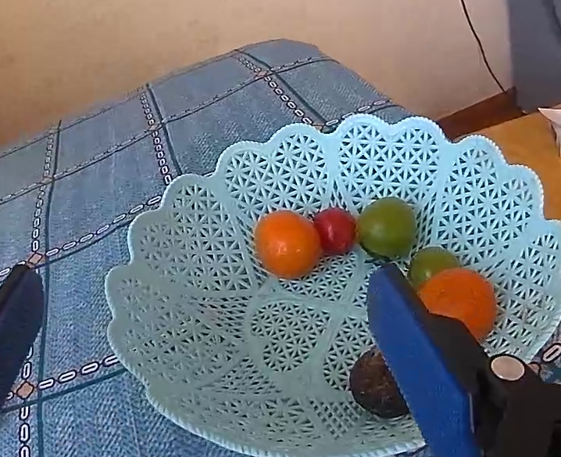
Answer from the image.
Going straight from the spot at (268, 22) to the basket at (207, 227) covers one hundred centimetres.
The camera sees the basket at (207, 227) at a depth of twenty-eight centimetres.
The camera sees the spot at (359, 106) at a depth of forty centimetres.
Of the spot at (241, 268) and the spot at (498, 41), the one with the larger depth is the spot at (498, 41).
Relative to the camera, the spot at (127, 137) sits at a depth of forty-seven centimetres.
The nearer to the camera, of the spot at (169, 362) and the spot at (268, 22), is the spot at (169, 362).
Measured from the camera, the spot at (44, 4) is ninety-five centimetres away.
